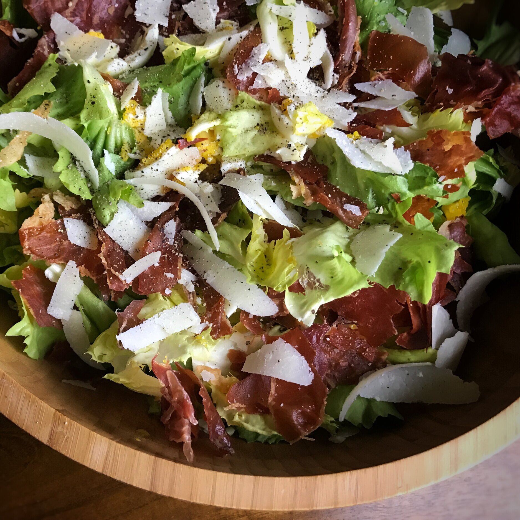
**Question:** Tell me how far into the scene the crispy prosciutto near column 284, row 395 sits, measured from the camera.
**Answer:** 30.0 centimetres

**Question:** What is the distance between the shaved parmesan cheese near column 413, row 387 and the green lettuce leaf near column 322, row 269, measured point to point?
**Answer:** 7.8 centimetres

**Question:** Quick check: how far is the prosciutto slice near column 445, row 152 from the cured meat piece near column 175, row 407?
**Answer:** 17.1 centimetres

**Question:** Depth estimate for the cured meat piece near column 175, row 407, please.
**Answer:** 29.0 centimetres

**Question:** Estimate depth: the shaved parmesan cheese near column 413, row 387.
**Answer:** 30.9 centimetres

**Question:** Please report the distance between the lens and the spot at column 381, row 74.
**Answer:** 30.7 centimetres

